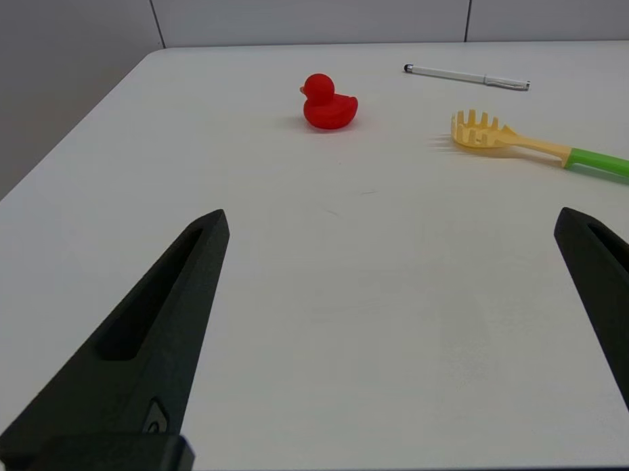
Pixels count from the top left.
When swapping the red rubber duck seen at (329, 108) and the pen seen at (516, 84), which object travels toward the right of the frame: the red rubber duck seen at (329, 108) or the pen seen at (516, 84)?
(A) the red rubber duck
(B) the pen
=> (A)
If a robot asked for the item further left, in the camera's view, chose wrongly, which did it take, the pen seen at (516, 84) or the red rubber duck seen at (329, 108)?
(A) the red rubber duck
(B) the pen
=> (B)
